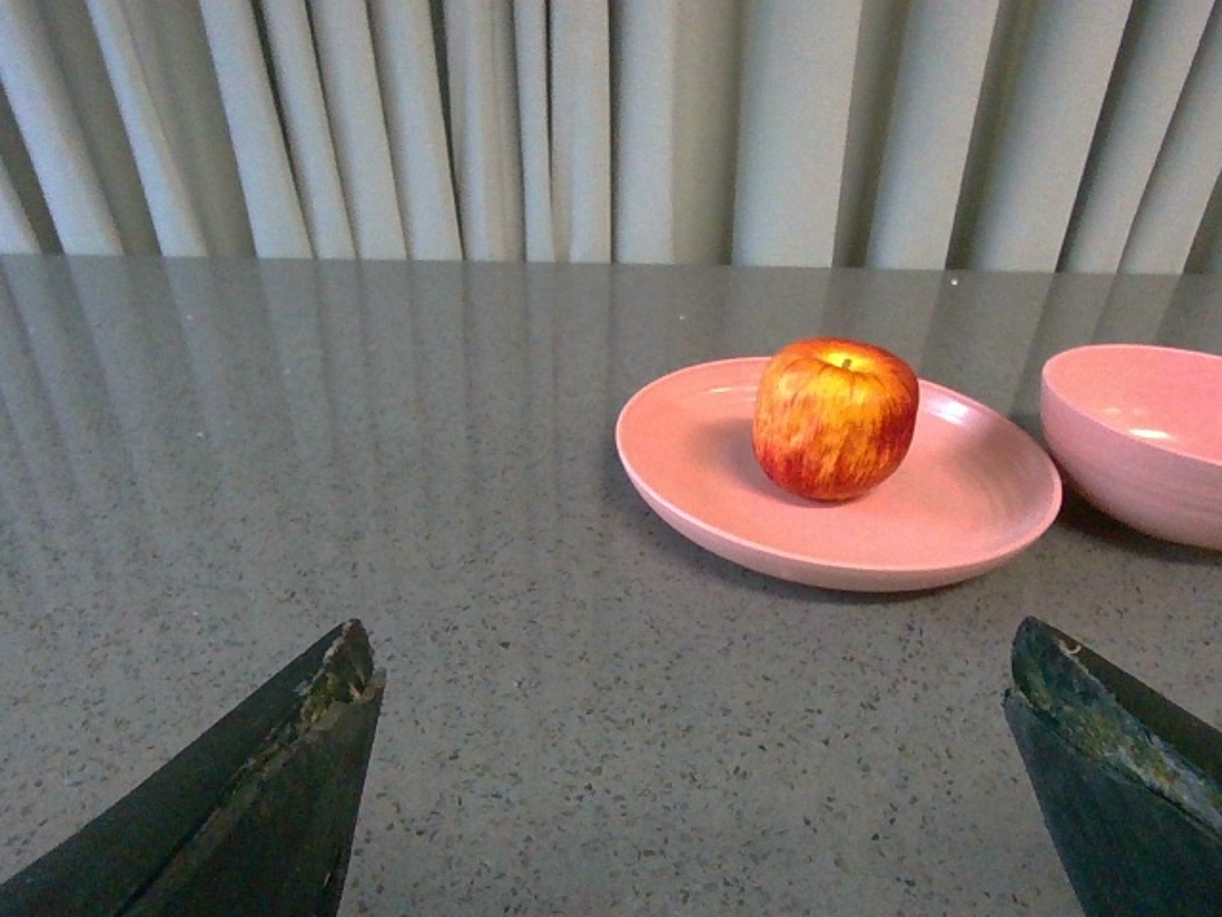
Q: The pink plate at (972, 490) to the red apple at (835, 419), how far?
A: Best guess: 0.094 metres.
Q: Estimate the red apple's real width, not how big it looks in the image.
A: Approximately 0.066 metres.
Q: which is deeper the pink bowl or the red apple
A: The pink bowl is the farther one.
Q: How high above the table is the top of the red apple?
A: It reaches 0.067 metres.
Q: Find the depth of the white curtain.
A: Close to 0.652 metres.
